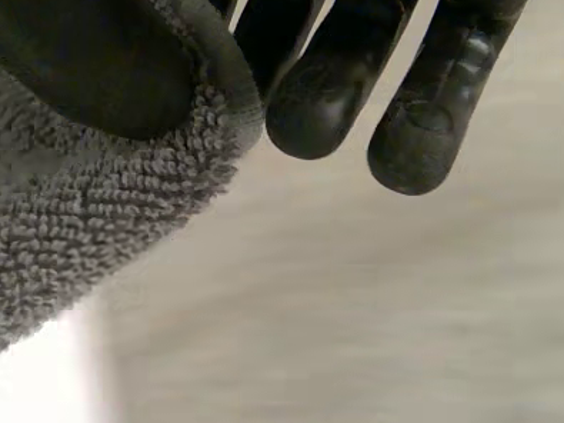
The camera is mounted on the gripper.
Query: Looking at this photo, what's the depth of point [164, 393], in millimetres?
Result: 575 mm
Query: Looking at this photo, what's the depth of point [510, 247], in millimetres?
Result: 558 mm
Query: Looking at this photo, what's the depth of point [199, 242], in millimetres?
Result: 615 mm
